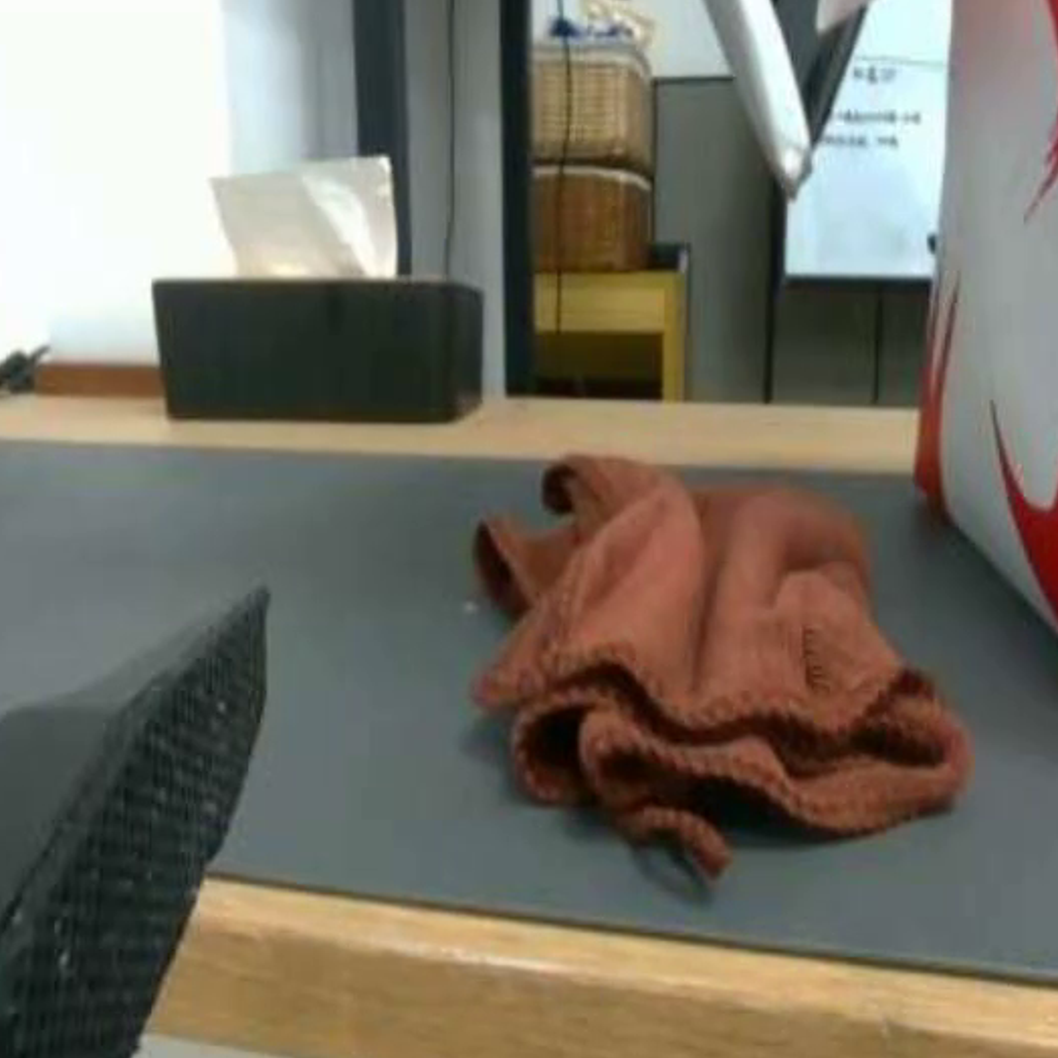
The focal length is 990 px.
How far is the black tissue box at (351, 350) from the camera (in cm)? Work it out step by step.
Actual size ≈ 23.9 cm
Edge pixels: (158, 350), (479, 350)
Apparent size = 479 - 158 = 321 px
Depth = focal length * actual size / apparent size = 990 * 23.9 / 321 = 73.7 cm
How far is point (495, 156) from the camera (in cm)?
129.0
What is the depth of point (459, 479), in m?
0.544
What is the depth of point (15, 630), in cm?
32.2
